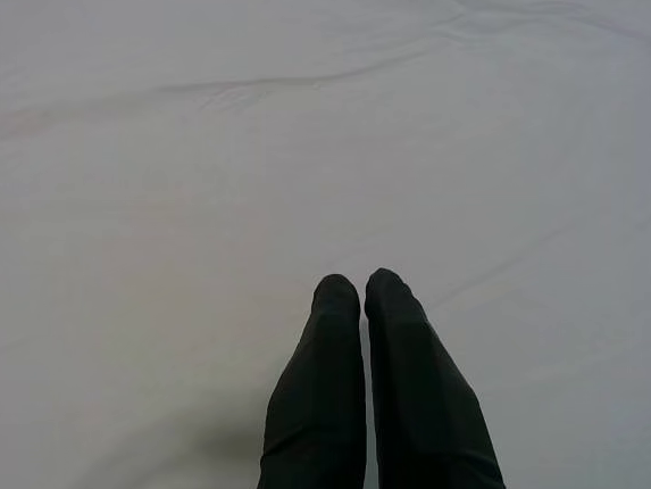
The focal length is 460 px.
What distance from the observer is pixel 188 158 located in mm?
195

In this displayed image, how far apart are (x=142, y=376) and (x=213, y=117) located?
0.375ft

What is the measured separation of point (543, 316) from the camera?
16.4cm

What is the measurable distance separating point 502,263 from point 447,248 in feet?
0.069

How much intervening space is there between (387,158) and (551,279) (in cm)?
7.9

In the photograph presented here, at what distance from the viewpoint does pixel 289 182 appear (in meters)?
0.188

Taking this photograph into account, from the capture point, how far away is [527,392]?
0.152m

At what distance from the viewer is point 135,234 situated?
17.7cm

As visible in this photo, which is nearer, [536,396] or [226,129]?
[536,396]

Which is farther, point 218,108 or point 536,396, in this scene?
point 218,108

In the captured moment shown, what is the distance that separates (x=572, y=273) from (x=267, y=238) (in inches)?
4.51

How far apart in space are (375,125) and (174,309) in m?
0.113

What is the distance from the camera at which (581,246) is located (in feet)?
0.578

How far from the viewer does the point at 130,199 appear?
0.609 ft

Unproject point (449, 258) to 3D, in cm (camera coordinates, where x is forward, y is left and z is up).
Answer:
(17.4, -4.7, -0.5)

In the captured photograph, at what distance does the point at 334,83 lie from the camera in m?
0.211

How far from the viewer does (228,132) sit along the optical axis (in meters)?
0.201

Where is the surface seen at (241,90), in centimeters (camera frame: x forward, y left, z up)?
(21.0, 3.9, 7.1)

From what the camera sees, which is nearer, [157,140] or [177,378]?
[177,378]

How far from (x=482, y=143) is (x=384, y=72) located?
0.057 m

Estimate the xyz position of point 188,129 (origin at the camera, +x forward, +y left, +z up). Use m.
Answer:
(0.202, 0.061, 0.051)
